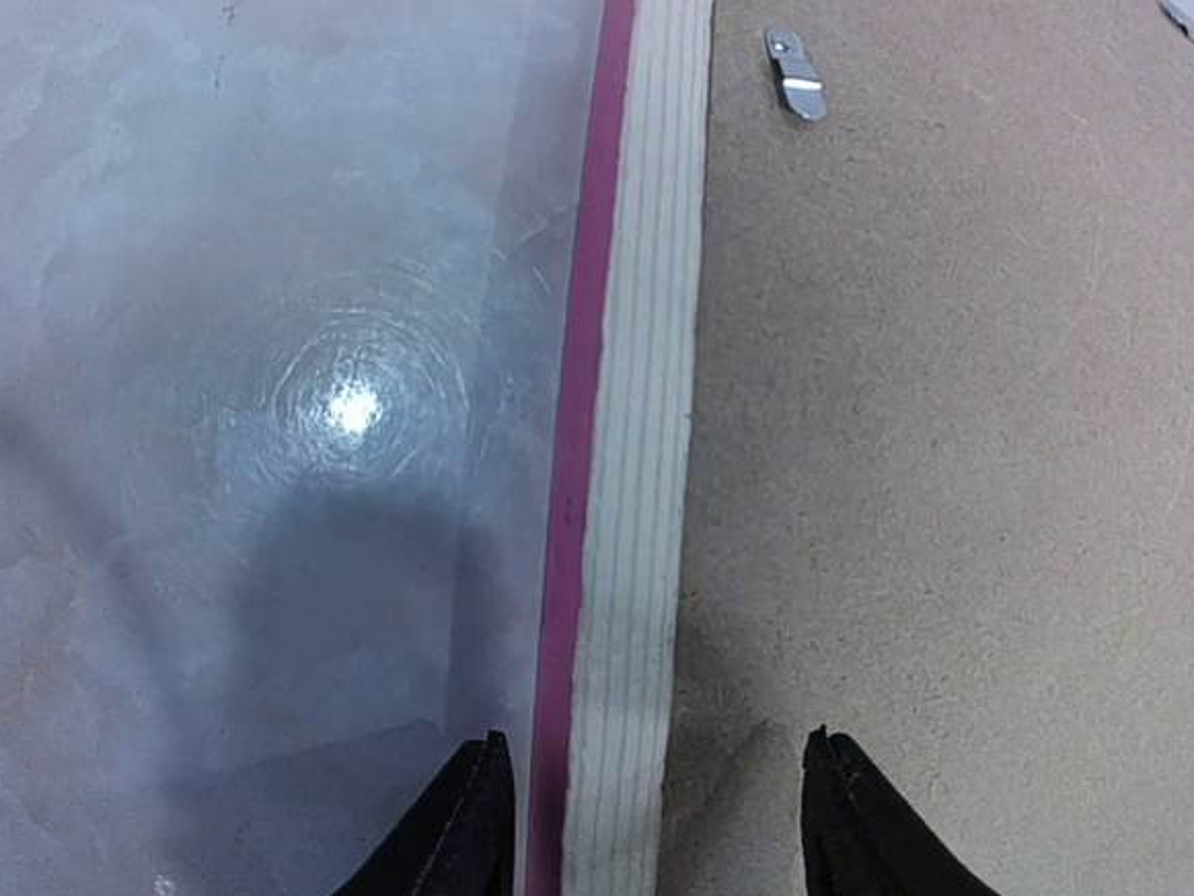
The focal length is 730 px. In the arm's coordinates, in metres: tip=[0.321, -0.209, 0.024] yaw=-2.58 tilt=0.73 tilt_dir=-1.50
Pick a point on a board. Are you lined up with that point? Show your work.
Board: at (975, 432)
Going straight down, the gripper lands at: (655, 771)
Error right in the image ≈ 0.077 m
Error up in the image ≈ 0.052 m
Image right, in the arm's axes = (cos(yaw), sin(yaw)) = (cos(-2.58), sin(-2.58)) = (-0.846, -0.533)
Image up, in the arm's axes = (-sin(yaw), cos(yaw)) = (0.533, -0.846)
Move = error right × image right + error up × image up = 0.077 × (-0.846, -0.533) + 0.052 × (0.533, -0.846) = (-0.037, -0.085) m
Target = tip + move = (0.321, -0.209) + (-0.037, -0.085) = (0.284, -0.294) m
Distance to move = √((-0.037)² + (-0.085)²) = 0.093 m
Lined up (within 0.02 m)? 0.093 ≥ 0.02, so no
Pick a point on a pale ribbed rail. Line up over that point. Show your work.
Pale ribbed rail: at (642, 391)
Going straight down, the gripper lands at: (655, 771)
Error right in the image ≈ -0.001 m
Error up in the image ≈ 0.054 m
Image right, in the arm's axes = (cos(yaw), sin(yaw)) = (cos(-2.58), sin(-2.58)) = (-0.846, -0.533)
Image up, in the arm's axes = (-sin(yaw), cos(yaw)) = (0.533, -0.846)
Move = error right × image right + error up × image up = -0.001 × (-0.846, -0.533) + 0.054 × (0.533, -0.846) = (0.030, -0.045) m
Target = tip + move = (0.321, -0.209) + (0.030, -0.045) = (0.351, -0.254) m
Distance to move = √(0.030² + (-0.045)²) = 0.054 m
Lined up before moving (within 0.02 m)? 0.054 ≥ 0.02, so no
